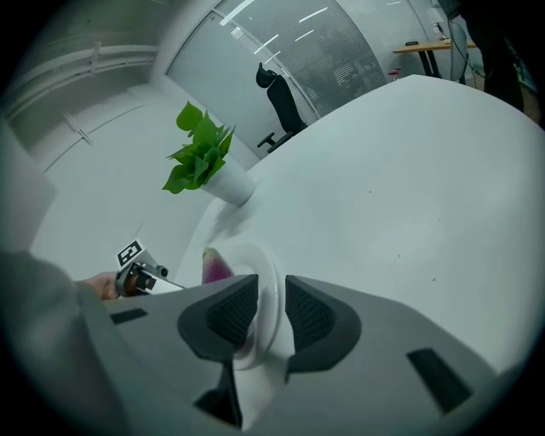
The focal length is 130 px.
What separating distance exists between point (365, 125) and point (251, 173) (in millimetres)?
314

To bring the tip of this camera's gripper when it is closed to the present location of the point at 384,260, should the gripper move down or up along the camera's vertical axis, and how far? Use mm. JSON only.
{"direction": "up", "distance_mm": 20}

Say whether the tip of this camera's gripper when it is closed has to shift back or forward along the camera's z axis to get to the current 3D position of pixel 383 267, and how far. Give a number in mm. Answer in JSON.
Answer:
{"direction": "back", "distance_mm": 37}

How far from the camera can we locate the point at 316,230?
0.417ft

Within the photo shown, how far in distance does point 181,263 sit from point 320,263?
51.3 centimetres

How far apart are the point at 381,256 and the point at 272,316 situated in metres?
0.107

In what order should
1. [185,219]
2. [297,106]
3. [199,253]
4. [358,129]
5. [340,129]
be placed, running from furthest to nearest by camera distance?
[297,106] > [185,219] > [199,253] > [340,129] > [358,129]

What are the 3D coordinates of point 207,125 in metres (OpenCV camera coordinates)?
(-0.109, -0.151, 0.181)

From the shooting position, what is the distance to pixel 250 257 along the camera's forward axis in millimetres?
164

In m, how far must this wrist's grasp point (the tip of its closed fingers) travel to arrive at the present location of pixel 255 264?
0.052

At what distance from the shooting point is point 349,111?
21.0cm

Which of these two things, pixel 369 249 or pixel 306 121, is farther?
pixel 306 121

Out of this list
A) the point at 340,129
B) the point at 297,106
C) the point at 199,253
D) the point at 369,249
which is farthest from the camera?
the point at 297,106

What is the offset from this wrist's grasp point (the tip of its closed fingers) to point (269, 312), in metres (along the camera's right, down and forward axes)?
(0.005, 0.043, 0.001)

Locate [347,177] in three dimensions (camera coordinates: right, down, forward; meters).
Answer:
(0.088, -0.042, 0.134)

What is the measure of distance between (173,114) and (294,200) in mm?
2197

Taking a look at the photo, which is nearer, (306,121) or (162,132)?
(162,132)

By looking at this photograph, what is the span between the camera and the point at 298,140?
29.3cm

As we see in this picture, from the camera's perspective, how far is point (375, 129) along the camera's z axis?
5.36 inches

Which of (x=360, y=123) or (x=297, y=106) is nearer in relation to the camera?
(x=360, y=123)

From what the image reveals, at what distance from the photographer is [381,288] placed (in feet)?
0.208

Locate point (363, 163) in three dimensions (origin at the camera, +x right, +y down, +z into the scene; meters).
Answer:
(0.107, -0.059, 0.127)

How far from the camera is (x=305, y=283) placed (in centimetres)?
8.5

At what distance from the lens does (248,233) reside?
0.210 meters

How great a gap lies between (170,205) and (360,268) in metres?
1.371

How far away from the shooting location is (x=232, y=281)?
0.301ft

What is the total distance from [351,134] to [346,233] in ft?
0.564
